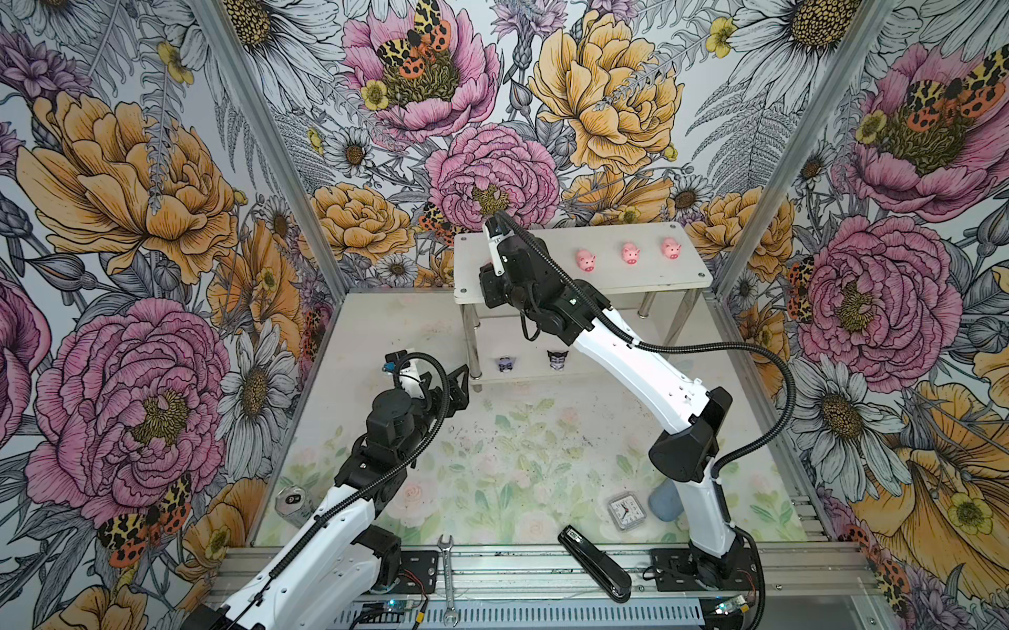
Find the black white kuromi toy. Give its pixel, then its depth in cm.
(556, 360), 93.8 cm
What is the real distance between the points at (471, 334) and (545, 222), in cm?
42.5
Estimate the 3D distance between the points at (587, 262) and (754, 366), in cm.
68.2
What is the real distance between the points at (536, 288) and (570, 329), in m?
0.074
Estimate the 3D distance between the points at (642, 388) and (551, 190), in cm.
65.9
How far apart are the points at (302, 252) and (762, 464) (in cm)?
122.7
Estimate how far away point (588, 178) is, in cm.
99.6
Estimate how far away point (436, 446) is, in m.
0.913
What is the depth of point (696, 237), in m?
1.140
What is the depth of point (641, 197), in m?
1.035
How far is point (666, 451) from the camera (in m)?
0.535
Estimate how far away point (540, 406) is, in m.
0.983
